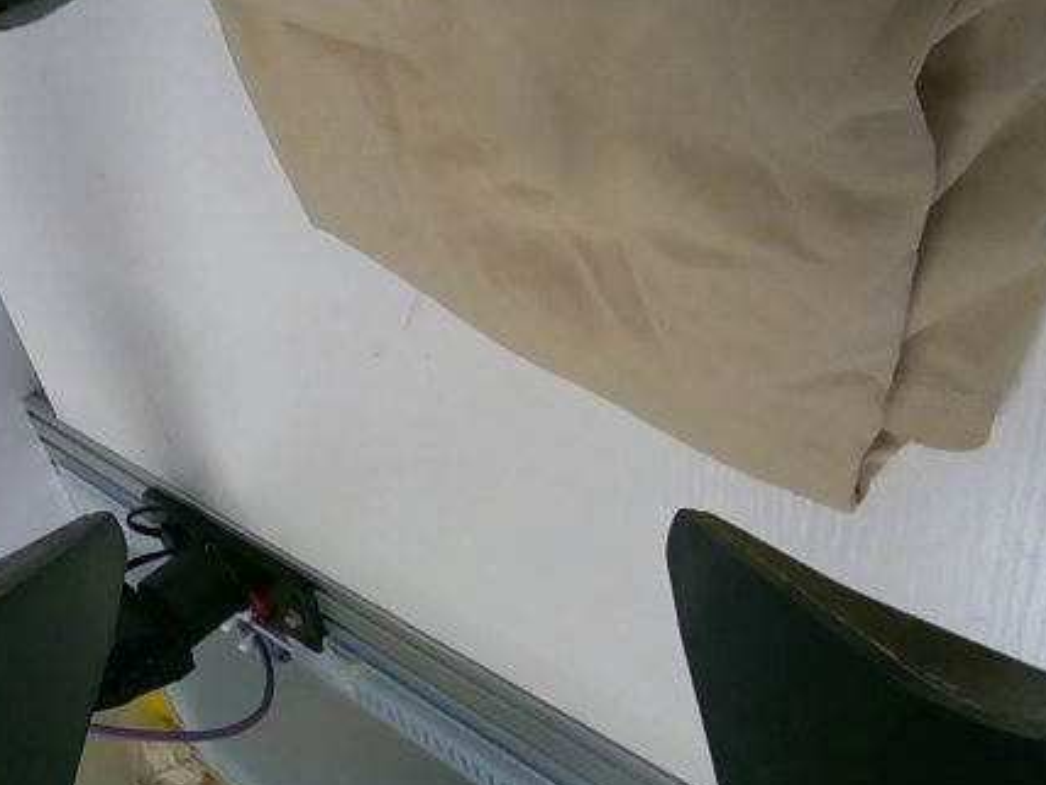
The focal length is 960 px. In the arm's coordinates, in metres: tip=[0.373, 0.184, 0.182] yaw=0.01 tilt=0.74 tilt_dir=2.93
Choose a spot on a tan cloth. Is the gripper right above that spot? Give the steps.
Tan cloth: at (744, 133)
Going straight down, the gripper lands at: (772, 215)
Error right in the image ≈ -0.011 m
Error up in the image ≈ 0.017 m
Image right, in the arm's axes = (cos(yaw), sin(yaw)) = (cos(0.01), sin(0.01)) = (1.000, 0.010)
Image up, in the arm's axes = (-sin(yaw), cos(yaw)) = (-0.010, 1.000)
Move = error right × image right + error up × image up = -0.011 × (1.000, 0.010) + 0.017 × (-0.010, 1.000) = (-0.011, 0.017) m
Goal = tip + move = (0.373, 0.184) + (-0.011, 0.017) = (0.362, 0.201) m
Distance to move = √((-0.011)² + 0.017²) = 0.02025 m
Lined up (within 0.02 m)? 0.02025 ≥ 0.02, so no
